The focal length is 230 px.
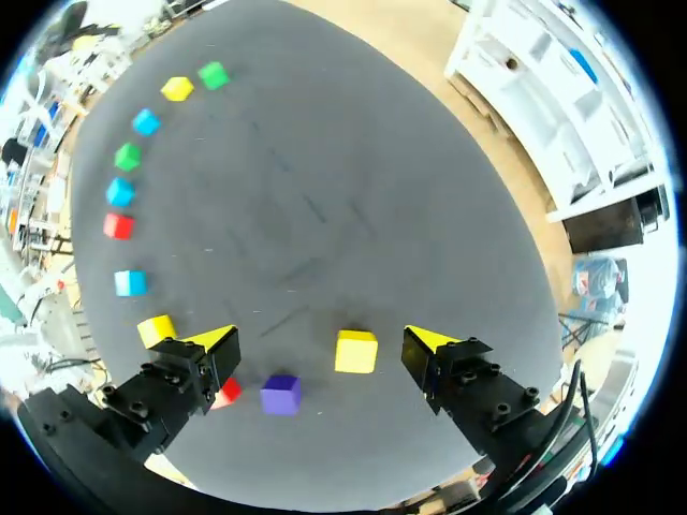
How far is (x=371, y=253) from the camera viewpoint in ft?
0.69

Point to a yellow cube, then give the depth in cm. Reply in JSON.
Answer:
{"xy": [356, 350], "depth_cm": 17.2}

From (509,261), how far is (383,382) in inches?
7.69

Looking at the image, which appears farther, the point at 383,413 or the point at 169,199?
the point at 169,199

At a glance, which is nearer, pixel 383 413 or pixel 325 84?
pixel 383 413

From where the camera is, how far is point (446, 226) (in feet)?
0.68

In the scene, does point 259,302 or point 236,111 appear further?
point 236,111

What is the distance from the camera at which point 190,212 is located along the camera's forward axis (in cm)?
22.4

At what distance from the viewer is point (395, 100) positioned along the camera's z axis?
0.730 ft

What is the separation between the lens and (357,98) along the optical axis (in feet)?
0.74

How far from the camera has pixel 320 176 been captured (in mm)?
219

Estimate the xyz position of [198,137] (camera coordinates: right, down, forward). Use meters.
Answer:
(-0.171, -0.147, 0.233)

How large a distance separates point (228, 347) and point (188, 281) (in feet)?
0.54

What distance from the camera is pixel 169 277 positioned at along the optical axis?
0.22 m

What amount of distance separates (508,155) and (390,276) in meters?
1.38

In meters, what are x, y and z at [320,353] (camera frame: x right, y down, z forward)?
(-0.009, 0.100, 0.205)

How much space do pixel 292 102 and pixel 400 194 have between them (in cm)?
16.9

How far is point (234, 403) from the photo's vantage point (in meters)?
0.20
